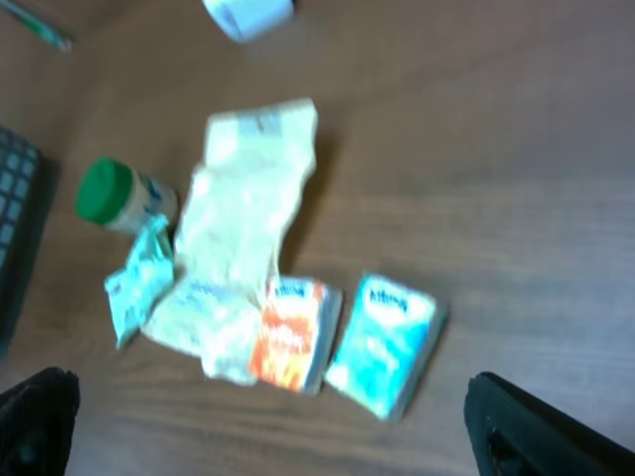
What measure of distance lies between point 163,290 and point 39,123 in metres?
0.613

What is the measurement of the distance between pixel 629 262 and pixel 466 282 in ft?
0.265

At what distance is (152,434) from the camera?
37.8 centimetres

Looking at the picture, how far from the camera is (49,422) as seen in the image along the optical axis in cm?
8.1

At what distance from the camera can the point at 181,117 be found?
50.7 centimetres

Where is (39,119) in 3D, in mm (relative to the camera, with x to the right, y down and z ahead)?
(-544, -232, 788)

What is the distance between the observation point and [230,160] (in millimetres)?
401

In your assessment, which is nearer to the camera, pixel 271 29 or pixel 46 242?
pixel 271 29

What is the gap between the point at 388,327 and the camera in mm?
261

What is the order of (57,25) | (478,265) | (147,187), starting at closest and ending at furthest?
(478,265)
(147,187)
(57,25)

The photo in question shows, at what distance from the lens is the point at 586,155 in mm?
261

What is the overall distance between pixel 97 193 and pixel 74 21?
0.631m

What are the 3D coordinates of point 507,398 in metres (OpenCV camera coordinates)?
(0.035, 0.030, 0.082)

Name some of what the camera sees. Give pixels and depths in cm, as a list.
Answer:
- teal pack (385, 343): 25.8 cm

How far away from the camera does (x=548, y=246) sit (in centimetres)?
25.7

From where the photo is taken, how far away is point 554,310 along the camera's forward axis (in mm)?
246

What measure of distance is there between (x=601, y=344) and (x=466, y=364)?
6.7 cm
